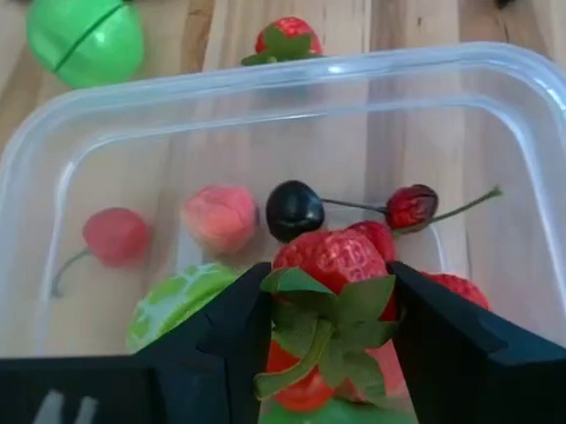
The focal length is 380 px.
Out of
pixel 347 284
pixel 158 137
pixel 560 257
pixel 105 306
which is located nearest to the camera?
pixel 347 284

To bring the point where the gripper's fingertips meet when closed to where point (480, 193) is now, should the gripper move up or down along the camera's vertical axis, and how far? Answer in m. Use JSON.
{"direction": "up", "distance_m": 0.027}

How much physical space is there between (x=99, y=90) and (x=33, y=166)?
0.06 m

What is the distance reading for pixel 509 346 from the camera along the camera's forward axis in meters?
0.06

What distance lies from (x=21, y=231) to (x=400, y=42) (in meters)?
0.21

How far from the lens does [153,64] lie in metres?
0.21

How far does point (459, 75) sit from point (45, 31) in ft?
0.62

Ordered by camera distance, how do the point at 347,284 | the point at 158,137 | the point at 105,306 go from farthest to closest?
the point at 158,137 > the point at 105,306 > the point at 347,284

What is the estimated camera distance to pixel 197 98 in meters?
0.19

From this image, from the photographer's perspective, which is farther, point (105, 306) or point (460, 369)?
point (105, 306)

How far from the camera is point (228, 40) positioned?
0.20 meters

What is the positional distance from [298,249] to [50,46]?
156 mm

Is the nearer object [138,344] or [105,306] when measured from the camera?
[138,344]

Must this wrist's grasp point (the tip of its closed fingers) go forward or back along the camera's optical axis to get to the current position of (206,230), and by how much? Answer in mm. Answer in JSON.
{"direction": "forward", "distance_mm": 43}

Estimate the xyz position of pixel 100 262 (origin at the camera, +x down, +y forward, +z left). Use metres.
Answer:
(0.023, 0.179, 0.084)

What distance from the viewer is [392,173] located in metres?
0.17

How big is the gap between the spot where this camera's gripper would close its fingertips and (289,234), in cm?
4.7

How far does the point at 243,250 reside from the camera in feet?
0.55

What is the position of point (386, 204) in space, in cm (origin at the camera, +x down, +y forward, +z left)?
(-0.3, 15.9, -4.3)

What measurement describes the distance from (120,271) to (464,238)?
0.15m

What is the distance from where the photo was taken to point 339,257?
91 mm

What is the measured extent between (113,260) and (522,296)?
170 millimetres

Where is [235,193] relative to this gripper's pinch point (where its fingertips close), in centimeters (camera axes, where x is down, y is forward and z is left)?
(-2.7, 4.8, 3.3)

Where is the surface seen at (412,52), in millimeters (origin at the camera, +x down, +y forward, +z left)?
(-77, 182, -62)

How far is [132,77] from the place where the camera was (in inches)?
8.28

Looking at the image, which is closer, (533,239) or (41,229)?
(533,239)

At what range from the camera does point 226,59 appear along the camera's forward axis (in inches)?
7.93
